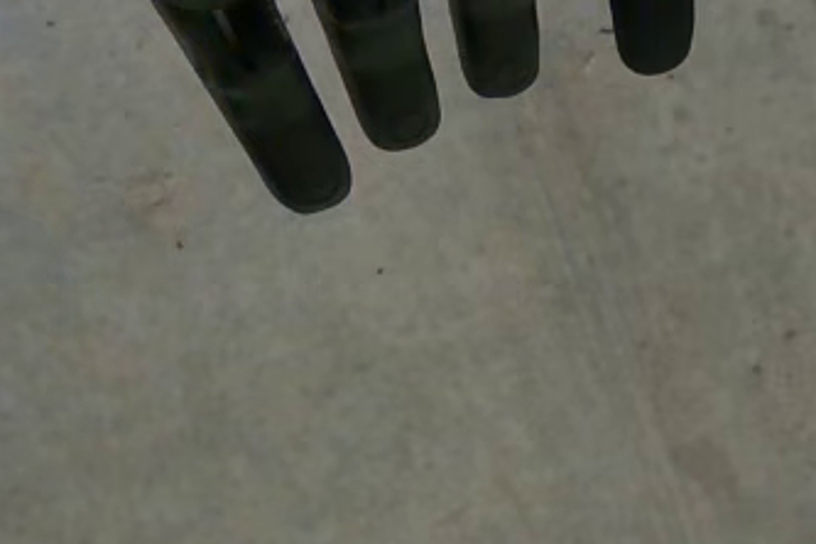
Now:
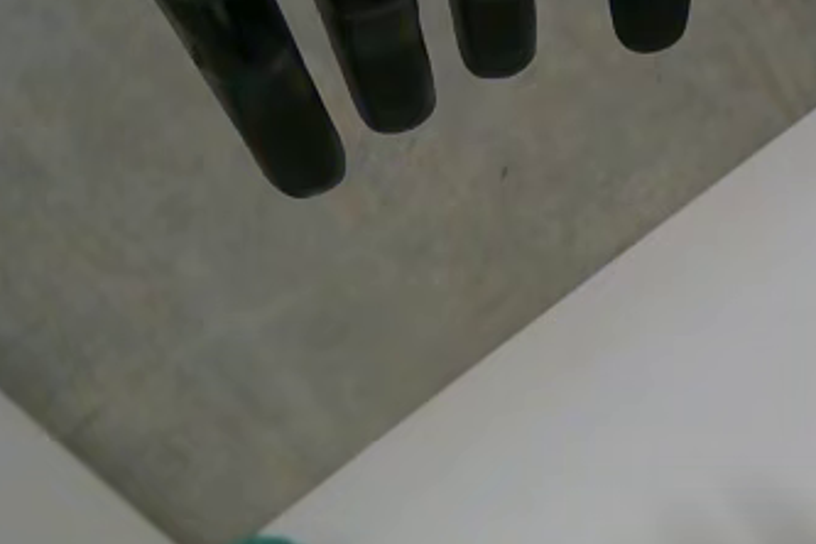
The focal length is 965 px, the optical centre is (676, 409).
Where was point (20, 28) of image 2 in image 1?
out of view
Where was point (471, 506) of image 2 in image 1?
out of view
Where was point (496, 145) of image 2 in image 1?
out of view
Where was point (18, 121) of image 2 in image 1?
out of view
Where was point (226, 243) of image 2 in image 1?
out of view
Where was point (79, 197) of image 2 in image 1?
out of view
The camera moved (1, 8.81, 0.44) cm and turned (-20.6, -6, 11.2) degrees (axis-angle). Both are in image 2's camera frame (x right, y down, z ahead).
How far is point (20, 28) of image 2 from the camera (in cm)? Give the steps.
Match in image 1: out of view, so can't triangulate
Estimated depth ≈ 58.3 cm
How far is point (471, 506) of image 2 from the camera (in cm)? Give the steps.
Match in image 1: out of view, so can't triangulate
Estimated depth ≈ 51.8 cm
